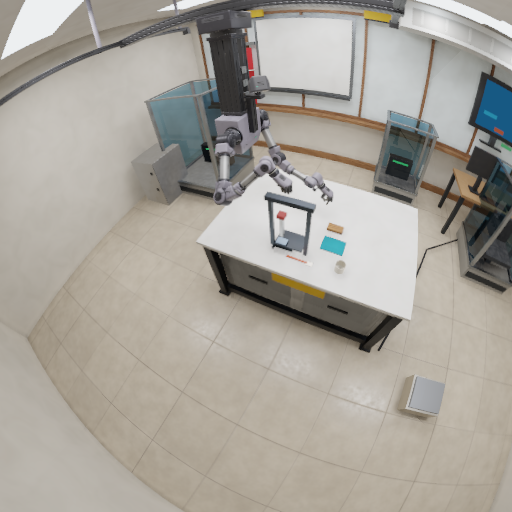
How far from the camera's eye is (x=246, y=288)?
7.665 ft

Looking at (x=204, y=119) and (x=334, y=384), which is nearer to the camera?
(x=334, y=384)

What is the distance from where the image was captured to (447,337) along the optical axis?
1889 mm

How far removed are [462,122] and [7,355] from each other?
264.27 inches

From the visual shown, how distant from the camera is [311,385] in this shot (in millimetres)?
1865

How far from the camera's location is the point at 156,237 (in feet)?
10.398

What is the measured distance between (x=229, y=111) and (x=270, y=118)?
10.492 feet

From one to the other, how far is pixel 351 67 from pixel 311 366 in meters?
3.927

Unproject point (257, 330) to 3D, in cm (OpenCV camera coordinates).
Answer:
(1.5, 72.9, 224.7)

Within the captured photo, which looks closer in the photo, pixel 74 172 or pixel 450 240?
pixel 74 172

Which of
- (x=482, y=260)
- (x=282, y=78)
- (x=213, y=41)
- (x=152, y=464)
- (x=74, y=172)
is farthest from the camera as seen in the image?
(x=282, y=78)

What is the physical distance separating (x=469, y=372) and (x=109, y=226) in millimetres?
5319

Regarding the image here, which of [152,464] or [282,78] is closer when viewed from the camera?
[152,464]

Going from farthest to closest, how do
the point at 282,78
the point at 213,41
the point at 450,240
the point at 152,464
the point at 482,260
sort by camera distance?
1. the point at 282,78
2. the point at 450,240
3. the point at 482,260
4. the point at 152,464
5. the point at 213,41

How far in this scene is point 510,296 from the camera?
6.389ft

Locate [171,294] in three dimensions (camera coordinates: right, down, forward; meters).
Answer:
(-0.968, 0.441, 2.579)

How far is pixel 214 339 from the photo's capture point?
7.290ft

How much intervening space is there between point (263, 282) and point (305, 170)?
2.599 meters

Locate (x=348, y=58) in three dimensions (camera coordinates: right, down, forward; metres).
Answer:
(1.343, -2.867, 2.418)

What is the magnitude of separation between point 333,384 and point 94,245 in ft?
12.446

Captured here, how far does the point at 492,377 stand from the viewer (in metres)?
1.453

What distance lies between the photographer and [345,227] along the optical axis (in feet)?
5.991

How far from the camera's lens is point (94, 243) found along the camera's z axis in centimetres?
318.9
